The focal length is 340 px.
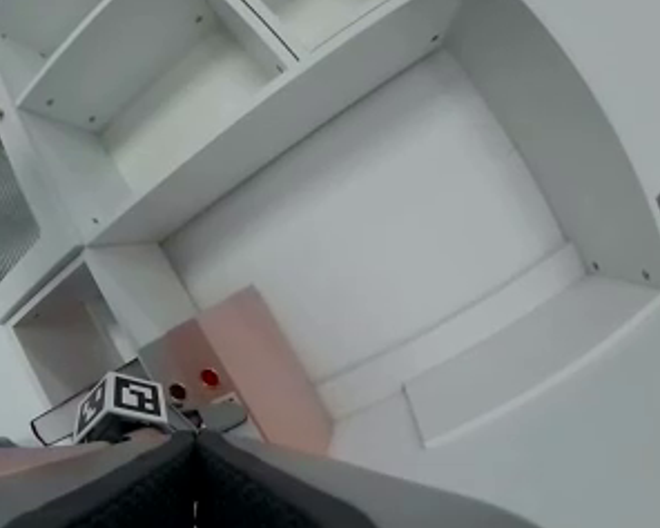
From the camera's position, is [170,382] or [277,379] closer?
[170,382]

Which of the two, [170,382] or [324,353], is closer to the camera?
[170,382]

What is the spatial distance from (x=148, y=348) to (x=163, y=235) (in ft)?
0.98

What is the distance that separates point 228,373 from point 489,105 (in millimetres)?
638

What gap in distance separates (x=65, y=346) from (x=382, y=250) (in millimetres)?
677

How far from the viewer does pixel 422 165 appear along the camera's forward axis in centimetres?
63.5

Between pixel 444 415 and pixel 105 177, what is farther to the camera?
pixel 105 177

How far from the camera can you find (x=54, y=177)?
41.3 centimetres

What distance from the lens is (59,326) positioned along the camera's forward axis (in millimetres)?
552

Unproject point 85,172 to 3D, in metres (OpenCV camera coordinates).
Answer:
(-0.446, -0.183, 0.508)

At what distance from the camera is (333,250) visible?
0.65 m

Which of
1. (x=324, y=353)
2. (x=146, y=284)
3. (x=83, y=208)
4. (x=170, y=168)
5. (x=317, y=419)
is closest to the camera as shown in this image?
(x=170, y=168)

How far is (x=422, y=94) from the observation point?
0.62 metres

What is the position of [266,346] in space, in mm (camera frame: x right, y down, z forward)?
(-103, 141, 563)

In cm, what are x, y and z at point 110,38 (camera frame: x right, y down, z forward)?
(-34.9, -41.2, 43.9)

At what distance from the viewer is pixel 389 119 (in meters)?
0.63

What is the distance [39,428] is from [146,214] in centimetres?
39.8

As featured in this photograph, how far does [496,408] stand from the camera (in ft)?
1.47

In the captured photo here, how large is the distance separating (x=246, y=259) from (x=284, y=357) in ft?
0.68

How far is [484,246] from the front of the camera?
0.64m

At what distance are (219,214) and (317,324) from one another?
11.53 inches

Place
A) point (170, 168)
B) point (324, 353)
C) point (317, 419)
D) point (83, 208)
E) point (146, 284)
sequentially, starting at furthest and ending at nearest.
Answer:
point (324, 353), point (317, 419), point (146, 284), point (83, 208), point (170, 168)

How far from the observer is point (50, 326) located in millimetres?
528
